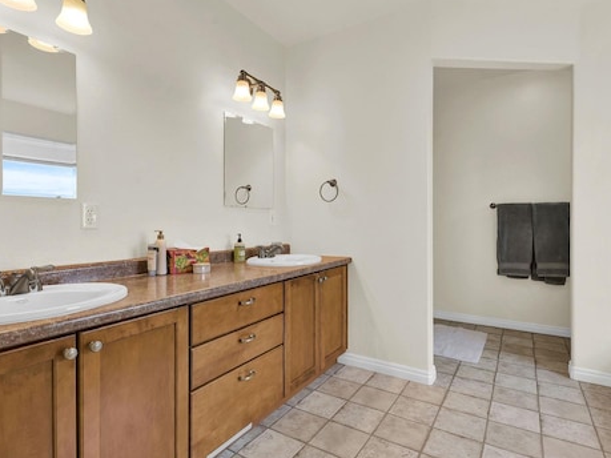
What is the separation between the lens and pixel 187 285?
59.6 inches

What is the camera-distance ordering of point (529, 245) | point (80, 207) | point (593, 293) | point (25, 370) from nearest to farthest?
point (25, 370) → point (80, 207) → point (593, 293) → point (529, 245)

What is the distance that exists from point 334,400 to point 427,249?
1.15 m

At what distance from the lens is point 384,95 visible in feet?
8.25

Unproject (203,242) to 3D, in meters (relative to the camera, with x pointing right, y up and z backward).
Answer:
(-0.65, -0.09, -2.20)

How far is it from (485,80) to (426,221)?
7.05 feet

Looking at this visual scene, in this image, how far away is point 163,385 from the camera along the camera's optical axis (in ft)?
4.20

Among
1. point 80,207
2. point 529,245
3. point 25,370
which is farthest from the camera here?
point 529,245

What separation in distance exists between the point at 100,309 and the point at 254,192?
1626 millimetres

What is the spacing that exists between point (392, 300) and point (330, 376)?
70cm

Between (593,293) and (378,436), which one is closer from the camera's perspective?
(378,436)

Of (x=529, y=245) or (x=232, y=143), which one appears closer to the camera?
(x=232, y=143)

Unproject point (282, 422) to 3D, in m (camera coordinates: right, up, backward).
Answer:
(-0.12, -1.06, -1.93)

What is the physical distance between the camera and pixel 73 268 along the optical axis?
60.0 inches

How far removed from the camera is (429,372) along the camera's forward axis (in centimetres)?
240

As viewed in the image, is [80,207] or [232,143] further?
[232,143]

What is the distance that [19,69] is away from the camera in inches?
54.7

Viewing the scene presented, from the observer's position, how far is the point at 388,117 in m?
2.50

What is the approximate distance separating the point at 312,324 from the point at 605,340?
194 centimetres

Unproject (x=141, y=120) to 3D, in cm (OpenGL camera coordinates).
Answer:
(-87, 58, -183)

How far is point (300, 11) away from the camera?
8.08ft

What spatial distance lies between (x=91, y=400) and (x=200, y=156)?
58.2 inches

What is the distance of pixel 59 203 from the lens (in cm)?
151
